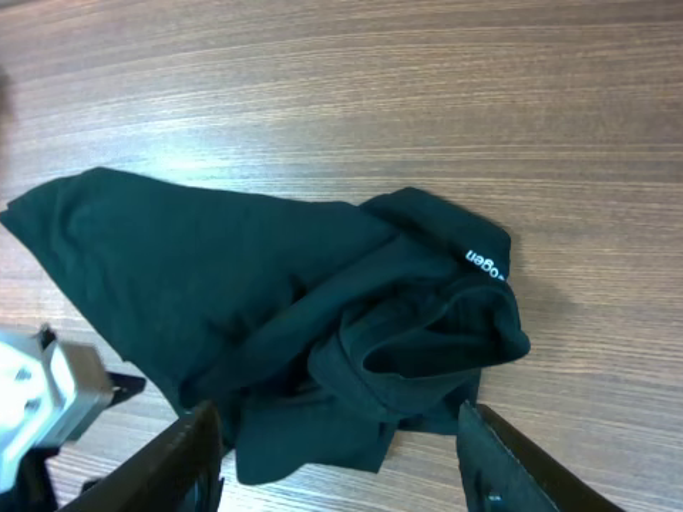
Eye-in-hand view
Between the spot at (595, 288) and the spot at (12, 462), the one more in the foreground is the spot at (12, 462).
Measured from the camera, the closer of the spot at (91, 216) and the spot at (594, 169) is the spot at (594, 169).
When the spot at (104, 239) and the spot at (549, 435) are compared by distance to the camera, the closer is the spot at (549, 435).
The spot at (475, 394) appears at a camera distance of 34.8 centimeters.
